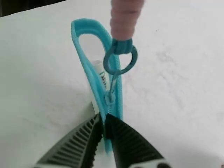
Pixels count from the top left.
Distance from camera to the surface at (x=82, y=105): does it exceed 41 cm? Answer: No.
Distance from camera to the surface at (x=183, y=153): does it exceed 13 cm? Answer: Yes.
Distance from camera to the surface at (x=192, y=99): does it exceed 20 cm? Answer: Yes.
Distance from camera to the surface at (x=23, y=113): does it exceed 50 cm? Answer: No.
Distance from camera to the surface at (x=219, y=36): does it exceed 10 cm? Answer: Yes.
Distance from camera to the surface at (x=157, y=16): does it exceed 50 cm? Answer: No.
